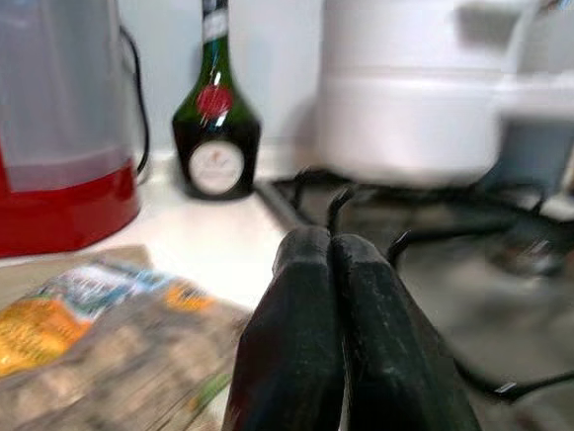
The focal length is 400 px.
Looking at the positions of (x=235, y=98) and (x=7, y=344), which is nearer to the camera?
(x=7, y=344)

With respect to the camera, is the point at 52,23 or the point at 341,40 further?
the point at 341,40

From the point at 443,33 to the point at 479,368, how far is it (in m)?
0.258

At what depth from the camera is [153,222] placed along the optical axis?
39.5cm

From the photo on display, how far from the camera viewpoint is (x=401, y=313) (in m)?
0.063

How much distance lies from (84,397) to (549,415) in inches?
6.53

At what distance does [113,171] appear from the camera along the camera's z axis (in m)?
0.351

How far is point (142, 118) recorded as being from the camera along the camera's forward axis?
0.491 meters

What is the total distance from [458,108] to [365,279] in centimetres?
31.0

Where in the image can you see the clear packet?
[99, 375]

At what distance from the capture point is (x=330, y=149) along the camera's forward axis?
40.1cm

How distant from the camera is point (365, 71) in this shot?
1.139ft

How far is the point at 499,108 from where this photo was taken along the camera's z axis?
341 millimetres

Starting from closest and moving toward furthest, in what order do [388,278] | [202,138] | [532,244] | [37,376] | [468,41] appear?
[388,278] < [37,376] < [532,244] < [468,41] < [202,138]

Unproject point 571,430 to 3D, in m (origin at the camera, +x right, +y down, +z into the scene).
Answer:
(0.096, 0.072, 0.132)

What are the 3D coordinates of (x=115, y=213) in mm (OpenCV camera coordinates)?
(-155, -2, 360)

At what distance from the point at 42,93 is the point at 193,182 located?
0.608 ft

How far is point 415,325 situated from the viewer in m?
0.062
